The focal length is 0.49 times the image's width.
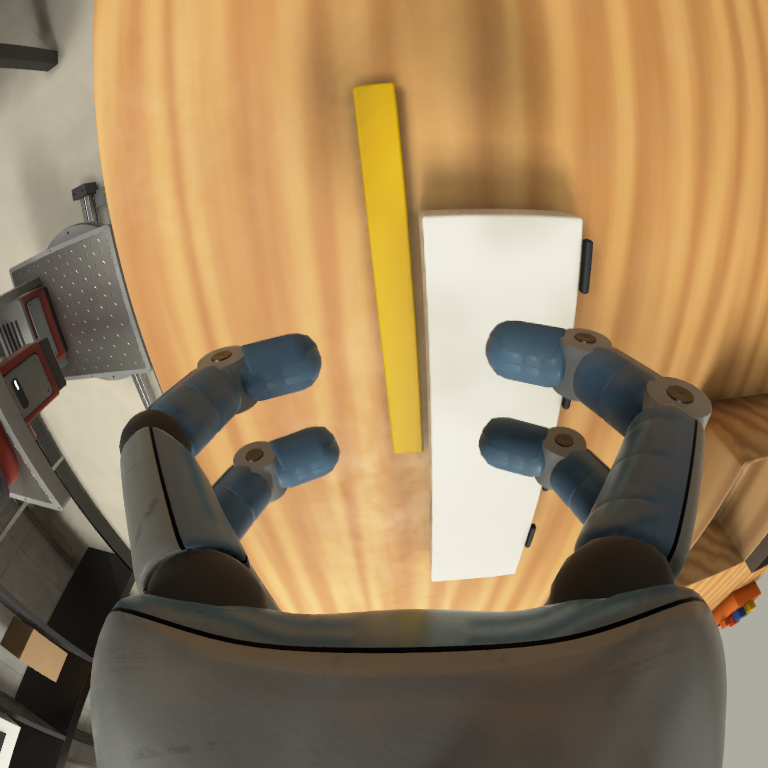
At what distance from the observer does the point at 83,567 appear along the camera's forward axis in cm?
180.7

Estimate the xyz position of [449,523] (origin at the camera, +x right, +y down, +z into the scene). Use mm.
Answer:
(55, 117, 295)

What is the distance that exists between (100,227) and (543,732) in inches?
39.70

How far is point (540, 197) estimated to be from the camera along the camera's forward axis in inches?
7.81

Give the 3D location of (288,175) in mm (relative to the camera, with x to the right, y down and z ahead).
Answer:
(-58, -127, 198)

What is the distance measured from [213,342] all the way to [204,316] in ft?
0.070

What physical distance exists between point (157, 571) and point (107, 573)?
2.829 m

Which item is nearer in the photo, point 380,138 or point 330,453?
point 330,453

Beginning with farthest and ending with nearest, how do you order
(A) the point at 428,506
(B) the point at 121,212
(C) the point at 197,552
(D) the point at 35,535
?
(D) the point at 35,535 > (A) the point at 428,506 > (B) the point at 121,212 > (C) the point at 197,552

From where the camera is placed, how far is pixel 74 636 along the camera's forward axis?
4.411 feet

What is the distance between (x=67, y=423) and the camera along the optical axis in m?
1.342

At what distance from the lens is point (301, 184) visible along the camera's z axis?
7.91 inches

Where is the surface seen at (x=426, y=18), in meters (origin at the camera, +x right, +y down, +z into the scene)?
(0.025, -0.214, 0.143)

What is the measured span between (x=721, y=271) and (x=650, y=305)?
0.083 m

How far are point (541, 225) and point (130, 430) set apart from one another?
0.652ft

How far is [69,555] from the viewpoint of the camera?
2.150 metres

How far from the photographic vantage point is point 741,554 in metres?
0.298

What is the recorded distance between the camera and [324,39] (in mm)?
152

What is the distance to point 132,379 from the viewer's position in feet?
3.922

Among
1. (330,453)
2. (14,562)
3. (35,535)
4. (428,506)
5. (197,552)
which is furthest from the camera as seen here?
(35,535)

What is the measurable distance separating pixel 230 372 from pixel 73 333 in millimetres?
1089

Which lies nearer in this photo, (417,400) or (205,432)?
(205,432)

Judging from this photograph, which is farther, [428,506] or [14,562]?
[14,562]
